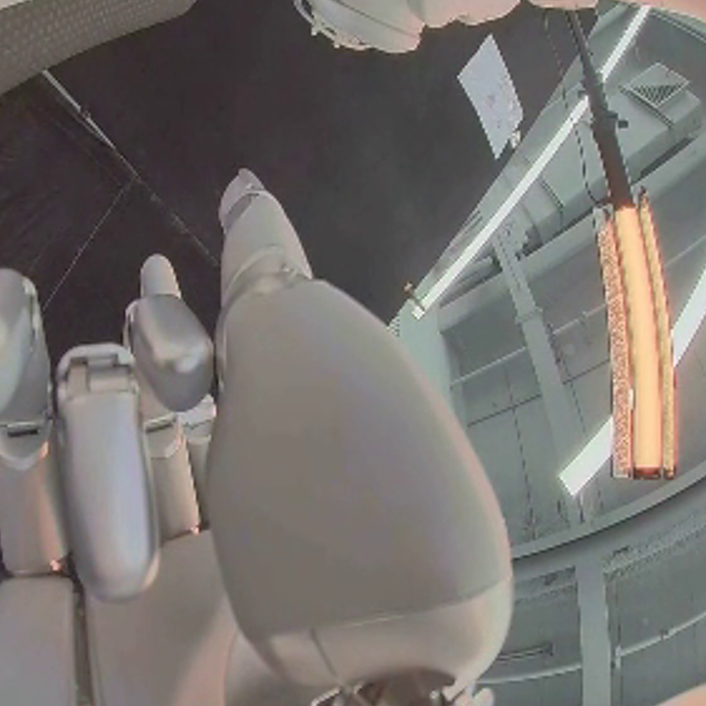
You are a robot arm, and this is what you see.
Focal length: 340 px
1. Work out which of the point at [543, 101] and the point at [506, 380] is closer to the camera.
the point at [543, 101]
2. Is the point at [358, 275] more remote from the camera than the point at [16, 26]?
yes
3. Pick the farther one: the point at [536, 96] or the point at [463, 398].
the point at [463, 398]
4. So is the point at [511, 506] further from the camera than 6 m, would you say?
no
